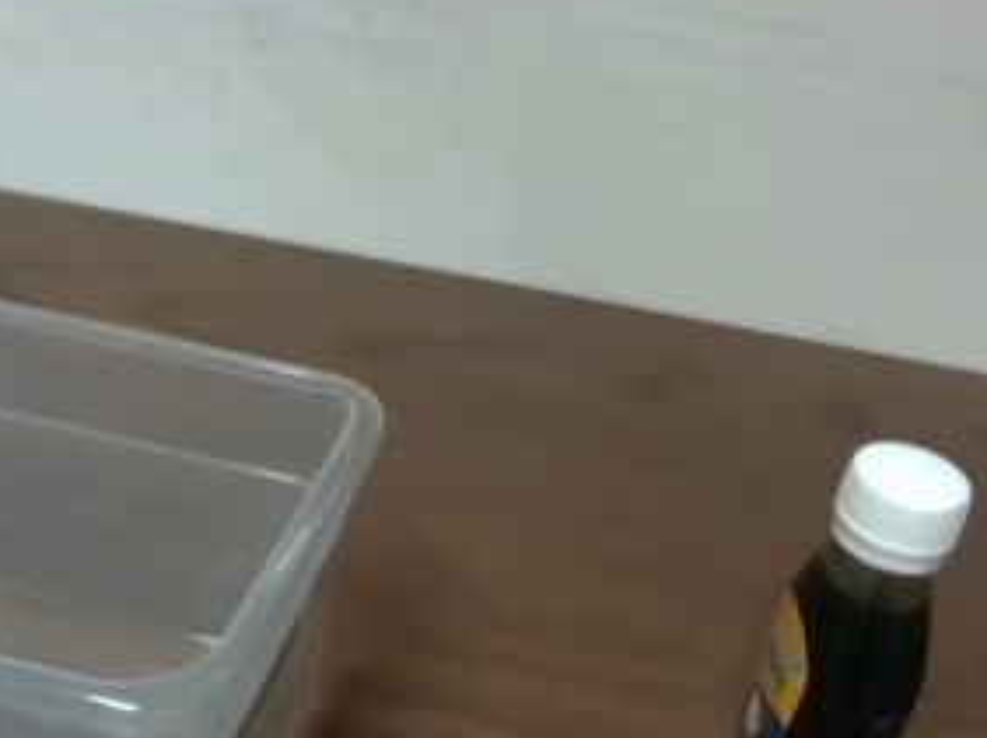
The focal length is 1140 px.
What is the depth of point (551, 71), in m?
0.553
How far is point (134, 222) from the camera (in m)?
0.639
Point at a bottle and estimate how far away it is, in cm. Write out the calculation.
Location: (845, 655)
Endpoints: (774, 618), (920, 667)
Size in the image = sqrt((920 - 774)**2 + (667 - 618)**2) = 154 px
Real size ~ 3.9 cm
Distance from the camera = focal length * real size / size in the image = 1140 * 3.9 / 154 = 28.9 cm
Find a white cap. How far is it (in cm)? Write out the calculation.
Location: (904, 494)
Endpoints: (840, 488), (959, 528)
Size in the image = sqrt((959 - 840)**2 + (528 - 488)**2) = 126 px
Real size ~ 2.9 cm
Distance from the camera = focal length * real size / size in the image = 1140 * 2.9 / 126 = 26.2 cm
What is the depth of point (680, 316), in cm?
60.9
